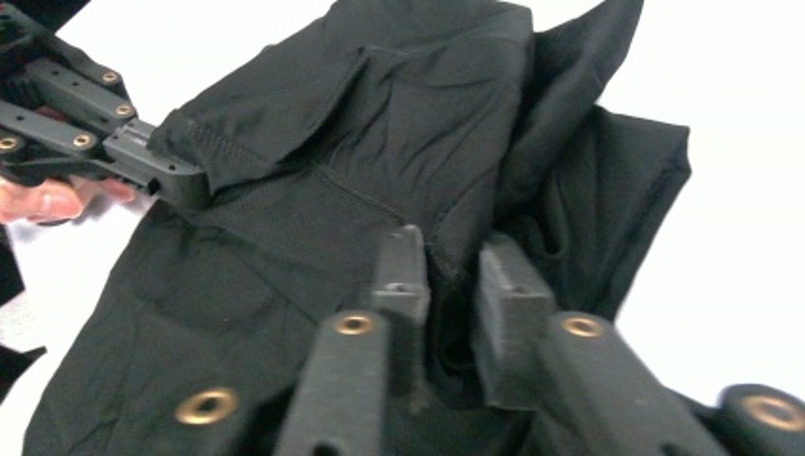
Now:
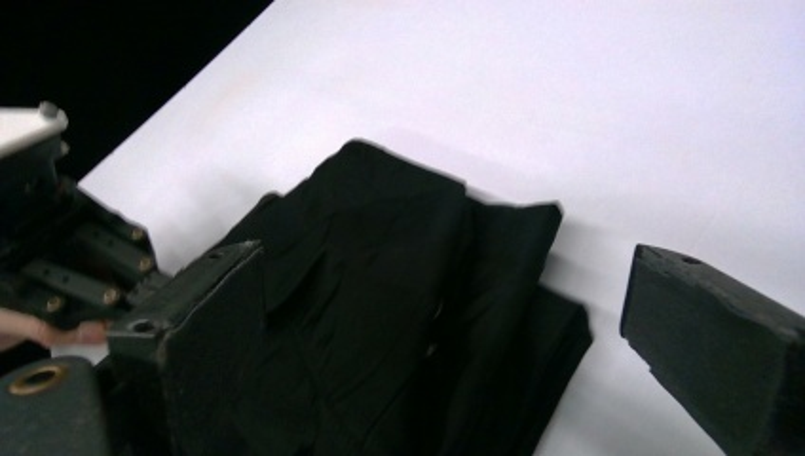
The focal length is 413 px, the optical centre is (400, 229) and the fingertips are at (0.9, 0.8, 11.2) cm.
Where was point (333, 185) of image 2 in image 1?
[359, 17]
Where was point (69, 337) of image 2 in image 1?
[32, 201]
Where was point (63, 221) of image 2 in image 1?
[8, 51]
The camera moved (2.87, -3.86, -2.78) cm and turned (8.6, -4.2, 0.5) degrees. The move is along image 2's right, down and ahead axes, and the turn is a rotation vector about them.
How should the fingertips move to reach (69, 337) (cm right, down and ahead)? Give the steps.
In image 1: (32, 201)
Lens distortion: small
With the camera's turn undone = (32, 201) rotated by (-8.6, 4.2, -0.5) degrees = (83, 266)
Shift in y = 266 − 337 = -71 px
Pixels from centre = 266 − 229 = 37 px
Depth = (focal length × move down − pixels from centre × move ahead) / shift = (413 × (-3.86) − 37 × (-2.78)) / (-71) = (-1594.18 − (-102.86)) / (-71) = -1491.32 / (-71) = 21.0 cm
Right of the camera ≈ -17.0 cm
Down from the camera ≈ 5.5 cm
Offset = (right, down, depth) − fingertips = (-17.0, 5.5, 21.0) − (0.9, 0.8, 11.2) = (-17.9, 4.7, 9.8) cm
Would the fingertips close on that exact spot? no
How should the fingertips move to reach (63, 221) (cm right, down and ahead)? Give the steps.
In image 1: (8, 51)
Lens distortion: small
With the camera's turn undone = (8, 51) rotated by (-8.6, 4.2, -0.5) degrees = (77, 132)
Shift in y = 132 − 221 = -89 px
Pixels from centre = 132 − 229 = -97 px
Depth = (focal length × move down − pixels from centre × move ahead) / shift = (413 × (-3.86) − (-97) × (-2.78)) / (-89) = (-1594.18 − 269.66) / (-89) = -1863.84 / (-89) = 20.9 cm
Right of the camera ≈ -17.3 cm
Down from the camera ≈ -0.4 cm
Offset = (right, down, depth) − fingertips = (-17.3, -0.4, 20.9) − (0.9, 0.8, 11.2) = (-18.2, -1.2, 9.7) cm
Would the fingertips close on that exact spot? no
